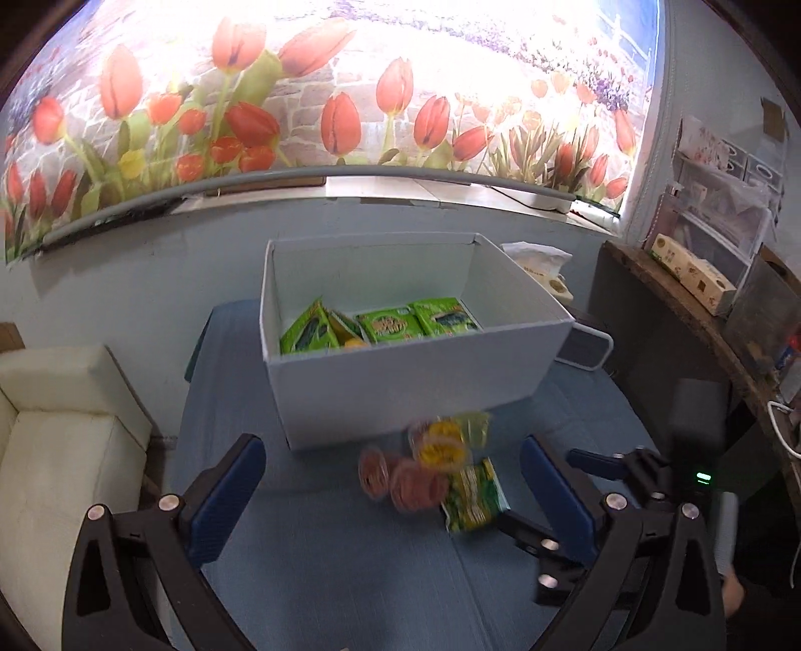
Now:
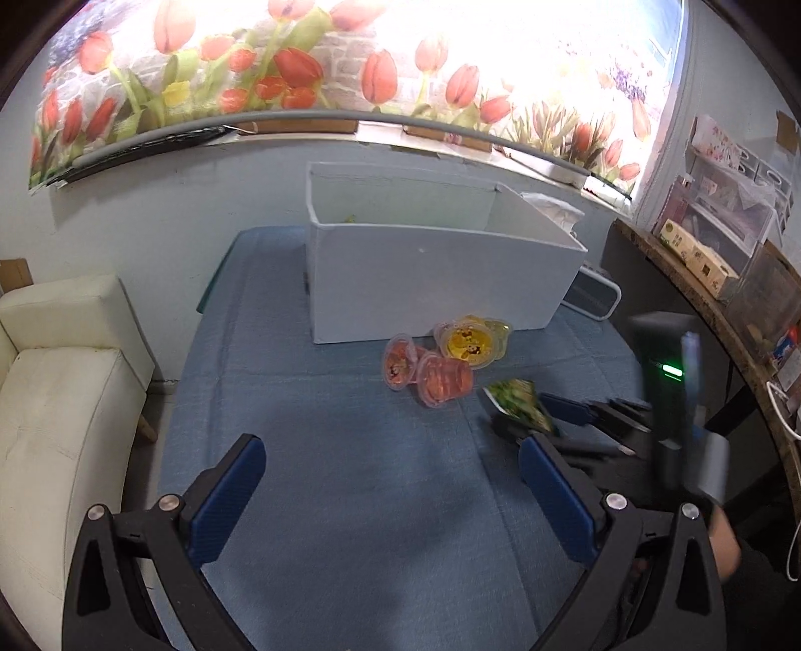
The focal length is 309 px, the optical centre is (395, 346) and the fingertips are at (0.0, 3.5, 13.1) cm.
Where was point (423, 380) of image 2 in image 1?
[398, 490]
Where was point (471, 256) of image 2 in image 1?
[442, 360]
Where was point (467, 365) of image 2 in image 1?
[441, 472]
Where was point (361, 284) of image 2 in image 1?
[326, 403]
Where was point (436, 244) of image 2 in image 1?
[403, 356]
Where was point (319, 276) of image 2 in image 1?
[281, 402]
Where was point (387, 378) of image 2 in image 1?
[364, 488]
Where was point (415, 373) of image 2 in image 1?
[389, 487]
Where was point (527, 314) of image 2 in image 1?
[511, 390]
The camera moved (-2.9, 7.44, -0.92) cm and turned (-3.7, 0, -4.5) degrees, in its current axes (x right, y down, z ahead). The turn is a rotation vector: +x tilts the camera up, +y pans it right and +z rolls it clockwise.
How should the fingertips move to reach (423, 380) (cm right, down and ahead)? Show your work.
Match in image 1: (398, 490)
Lens distortion: too large to triangulate
Estimated depth ~ 24.1 cm
Right of the camera = (x - centre x) * depth / focal length = (423 - 395) * 24.1 / 309 = 2.2 cm
Down from the camera = (y - centre y) * depth / focal length = (380 - 346) * 24.1 / 309 = 2.7 cm
Offset = (right, down, depth) - fingertips = (2.2, 2.7, 24.1) - (0.0, 3.5, 13.1) = (2.2, -0.8, 11.0) cm
Would the fingertips close on that exact spot? no
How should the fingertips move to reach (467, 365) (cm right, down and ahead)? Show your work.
Match in image 1: (441, 472)
Lens distortion: too large to triangulate
Estimated depth ~ 24.9 cm
Right of the camera ~ 6.0 cm
Down from the camera ~ 1.5 cm
Offset = (right, down, depth) - fingertips = (6.0, 1.5, 24.9) - (0.0, 3.5, 13.1) = (6.0, -2.0, 11.8) cm
Would the fingertips close on that exact spot? no
